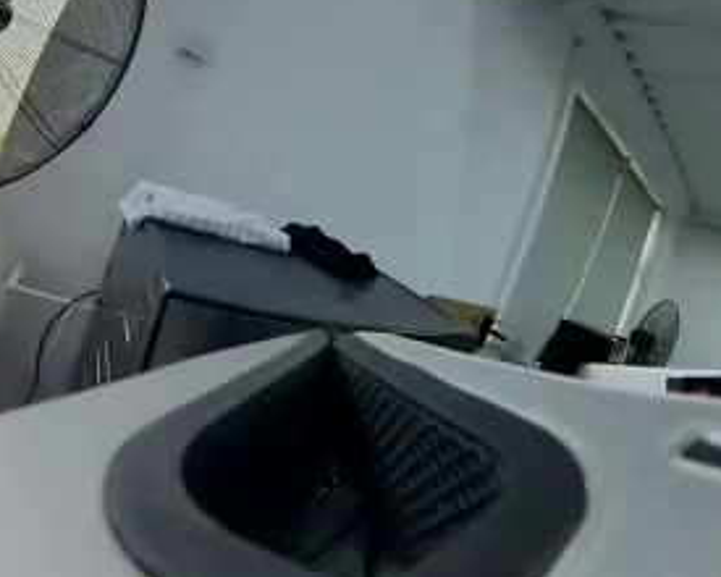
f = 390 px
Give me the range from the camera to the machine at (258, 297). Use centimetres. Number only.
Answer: 48
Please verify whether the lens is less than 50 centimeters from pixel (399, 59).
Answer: Nope.
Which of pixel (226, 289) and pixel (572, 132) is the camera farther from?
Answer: pixel (572, 132)
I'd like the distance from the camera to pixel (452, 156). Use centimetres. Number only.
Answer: 162
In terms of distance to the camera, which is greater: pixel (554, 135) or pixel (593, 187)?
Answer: pixel (593, 187)
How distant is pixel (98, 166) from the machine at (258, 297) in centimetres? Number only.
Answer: 75
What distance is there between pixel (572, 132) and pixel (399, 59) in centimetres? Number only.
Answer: 183
